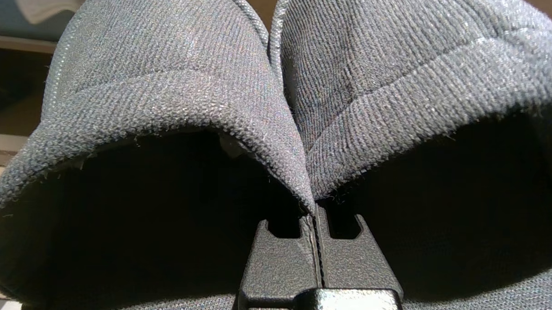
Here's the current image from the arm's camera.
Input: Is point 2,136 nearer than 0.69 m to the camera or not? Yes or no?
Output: No
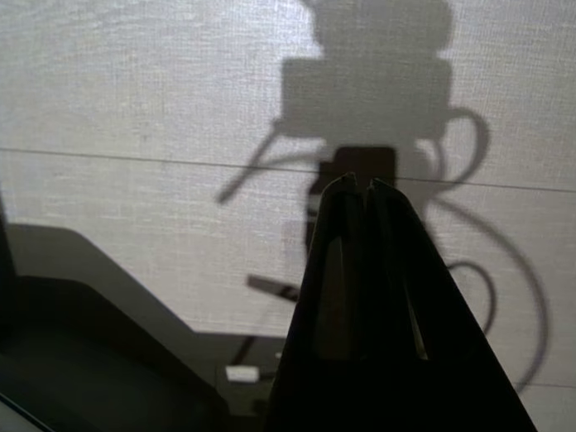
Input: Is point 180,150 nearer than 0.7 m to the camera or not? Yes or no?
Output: Yes
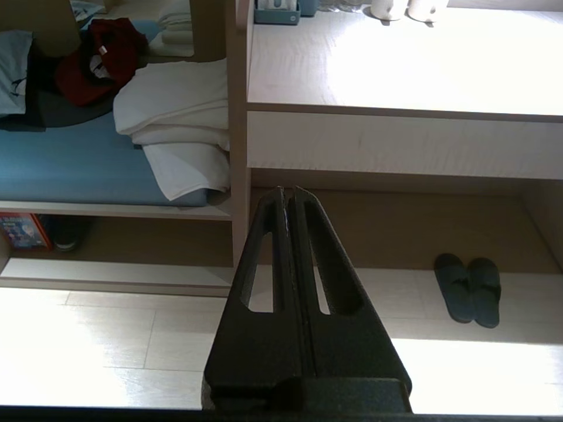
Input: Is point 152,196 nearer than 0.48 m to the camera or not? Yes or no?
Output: No
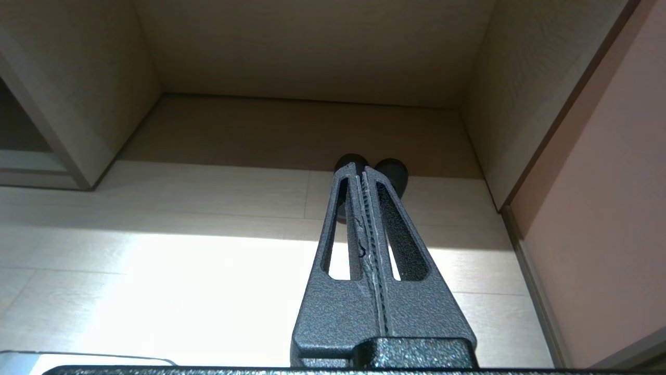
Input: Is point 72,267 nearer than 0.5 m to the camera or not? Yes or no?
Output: No
